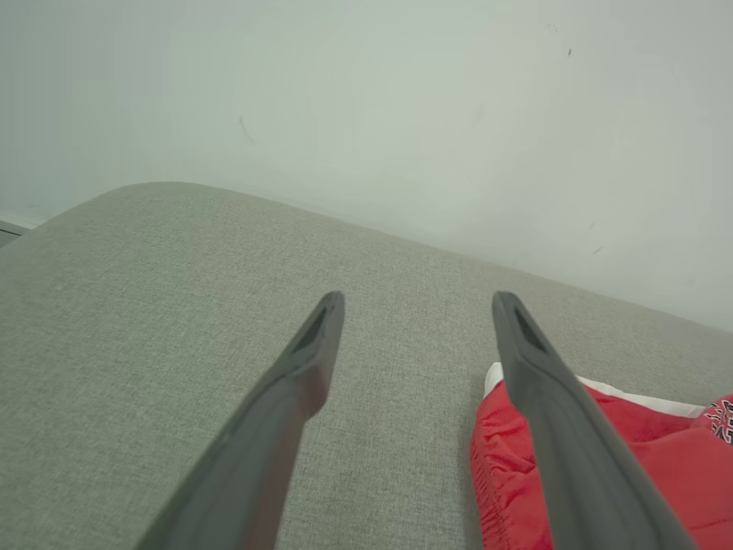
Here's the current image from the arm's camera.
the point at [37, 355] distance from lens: 9.2 inches
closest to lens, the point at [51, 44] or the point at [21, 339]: The point at [21, 339]
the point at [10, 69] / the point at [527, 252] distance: 31.9 inches
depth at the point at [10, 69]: 21.8 inches
